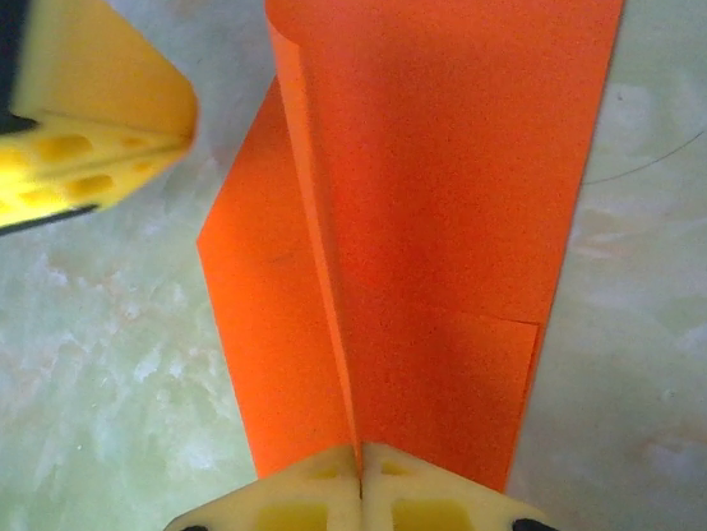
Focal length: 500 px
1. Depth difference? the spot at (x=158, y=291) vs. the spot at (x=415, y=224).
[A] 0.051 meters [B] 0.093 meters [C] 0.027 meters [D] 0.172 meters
A
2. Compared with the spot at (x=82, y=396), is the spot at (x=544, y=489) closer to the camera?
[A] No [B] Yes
B
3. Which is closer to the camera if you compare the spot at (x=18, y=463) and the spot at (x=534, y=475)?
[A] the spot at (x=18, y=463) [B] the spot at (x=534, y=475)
B
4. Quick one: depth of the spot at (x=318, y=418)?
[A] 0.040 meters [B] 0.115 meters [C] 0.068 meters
B
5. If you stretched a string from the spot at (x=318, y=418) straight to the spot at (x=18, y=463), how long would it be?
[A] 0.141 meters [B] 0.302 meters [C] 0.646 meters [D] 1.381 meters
A
